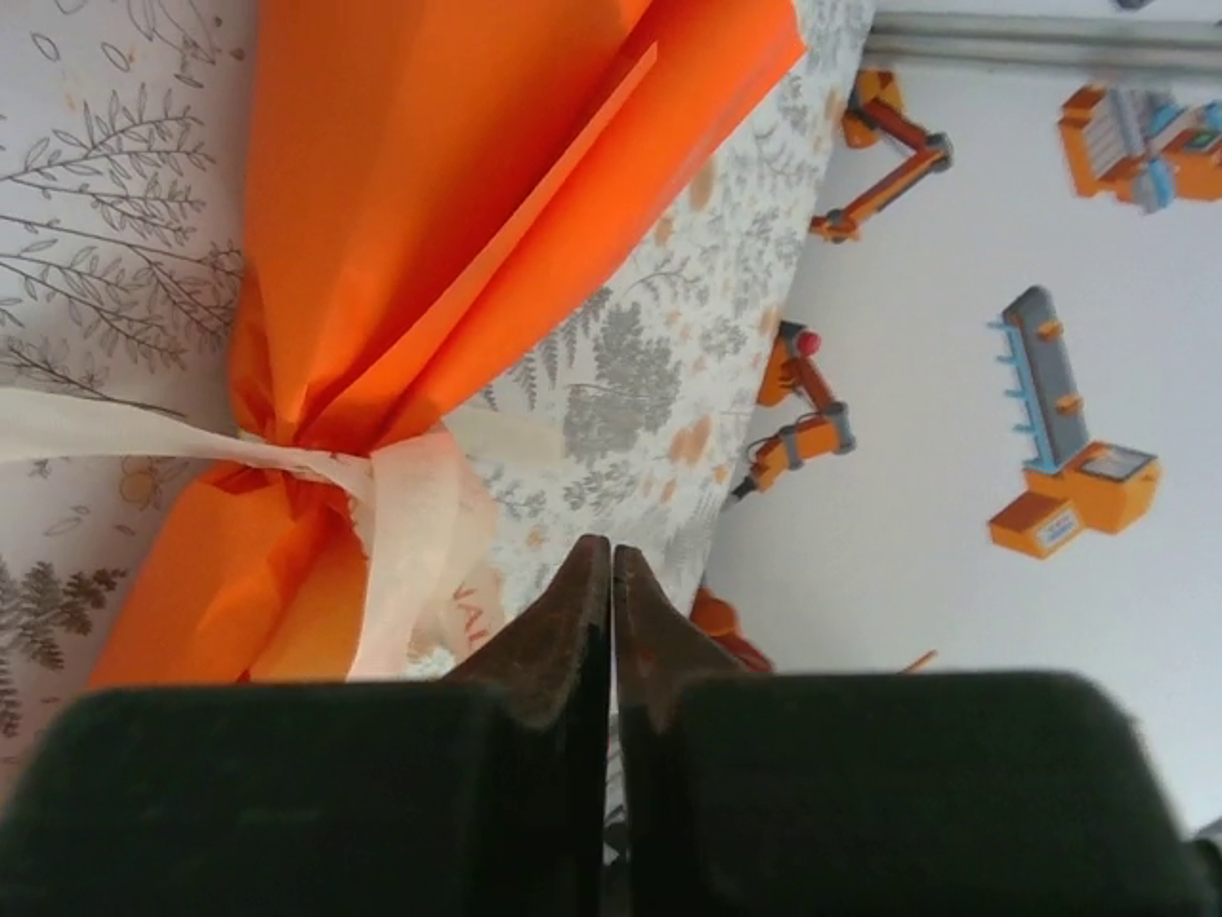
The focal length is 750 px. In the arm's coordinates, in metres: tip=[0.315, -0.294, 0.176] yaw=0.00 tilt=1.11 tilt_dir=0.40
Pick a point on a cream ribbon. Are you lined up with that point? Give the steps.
Cream ribbon: at (422, 507)
Spot straight below the gripper: (216, 424)
Error right in the image ≈ 0.019 m
Error up in the image ≈ -0.021 m
Image right, in the arm's axes = (cos(yaw), sin(yaw)) = (cos(0.00), sin(0.00)) = (1.000, 0.000)
Image up, in the arm's axes = (-sin(yaw), cos(yaw)) = (0.000, 1.000)
Move = error right × image right + error up × image up = 0.019 × (1.000, 0.000) + (-0.021) × (0.000, 1.000) = (0.019, -0.021) m
New position = tip + move = (0.315, -0.294) + (0.019, -0.021) = (0.334, -0.315) m
Length of the move = √(0.019² + (-0.021)²) = 0.028 m
Lined up (within 0.02 m)? 0.028 ≥ 0.02, so no
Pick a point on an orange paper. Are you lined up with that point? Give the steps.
Orange paper: at (461, 163)
Spot straight below the gripper: (216, 424)
Error right in the image ≈ 0.060 m
Error up in the image ≈ 0.061 m
Image right, in the arm's axes = (cos(yaw), sin(yaw)) = (cos(0.00), sin(0.00)) = (1.000, 0.000)
Image up, in the arm's axes = (-sin(yaw), cos(yaw)) = (0.000, 1.000)
Move = error right × image right + error up × image up = 0.060 × (1.000, 0.000) + 0.061 × (0.000, 1.000) = (0.060, 0.061) m
New position = tip + move = (0.315, -0.294) + (0.060, 0.061) = (0.375, -0.233) m
Length of the move = √(0.060² + 0.061²) = 0.086 m
Lined up (within 0.02 m)? 0.086 ≥ 0.02, so no
